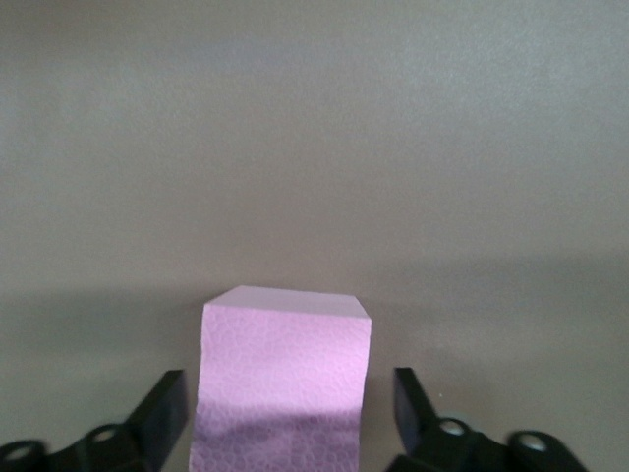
The distance between the camera and the purple block near (x=285, y=353) comes out to 136mm.
You point straight at the purple block near (x=285, y=353) after moving 1mm left and 21mm up.
